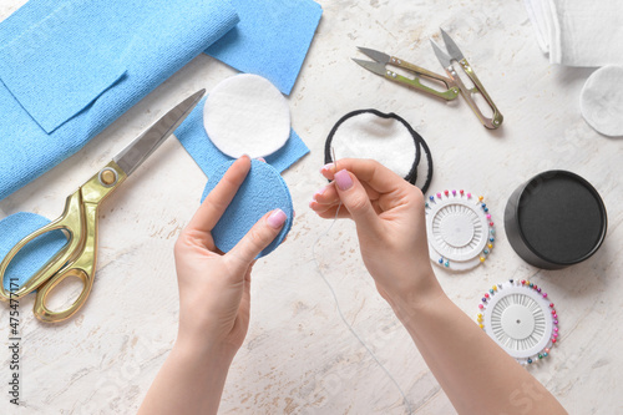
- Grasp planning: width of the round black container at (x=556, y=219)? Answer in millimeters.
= 83
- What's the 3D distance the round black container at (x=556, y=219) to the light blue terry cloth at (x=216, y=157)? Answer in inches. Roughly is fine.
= 12
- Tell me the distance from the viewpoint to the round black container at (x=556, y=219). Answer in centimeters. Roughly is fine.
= 66
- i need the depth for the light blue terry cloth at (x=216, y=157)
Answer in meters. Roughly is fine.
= 0.68
